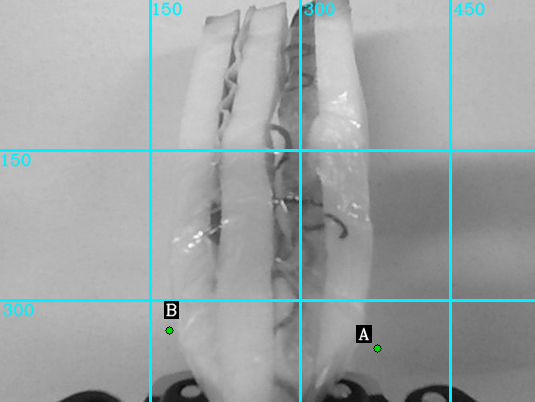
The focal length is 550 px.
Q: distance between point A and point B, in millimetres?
96 millimetres.
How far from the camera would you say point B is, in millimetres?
263 millimetres.
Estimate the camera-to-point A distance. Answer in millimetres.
252 millimetres.
